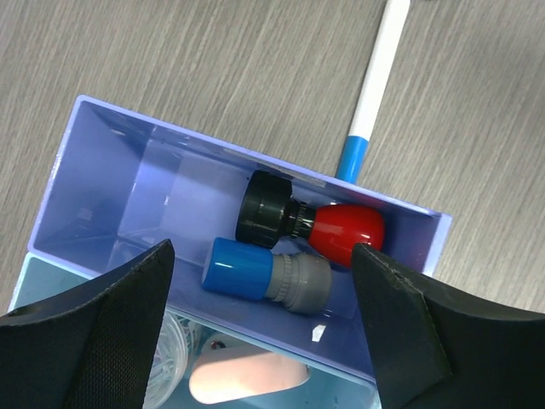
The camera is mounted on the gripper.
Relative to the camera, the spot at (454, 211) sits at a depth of 0.202 meters.
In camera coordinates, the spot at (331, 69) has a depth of 0.206 meters.
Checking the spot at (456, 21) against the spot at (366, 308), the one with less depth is the spot at (366, 308).
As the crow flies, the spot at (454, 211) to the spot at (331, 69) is 0.115 meters.
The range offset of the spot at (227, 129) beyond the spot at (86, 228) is 0.032 meters.
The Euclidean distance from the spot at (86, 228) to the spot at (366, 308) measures 0.149 meters.
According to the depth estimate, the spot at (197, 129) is 0.214 meters from the camera.
